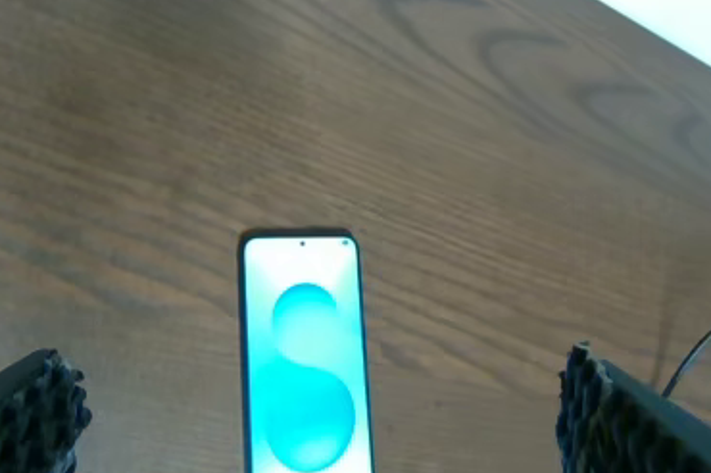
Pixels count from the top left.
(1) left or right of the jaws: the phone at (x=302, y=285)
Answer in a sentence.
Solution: In the photo, the phone at (x=302, y=285) is found to the left of the gripper.
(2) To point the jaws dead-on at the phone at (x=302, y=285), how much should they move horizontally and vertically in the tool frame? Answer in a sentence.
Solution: The alignment correction needed for the phone at (x=302, y=285) in the end effector's frame is 0.5 in to the left and 5.6 in down.
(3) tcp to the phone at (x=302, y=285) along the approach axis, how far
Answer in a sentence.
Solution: The gripper's remaining advance to be level with the phone at (x=302, y=285) is 8.7 in.
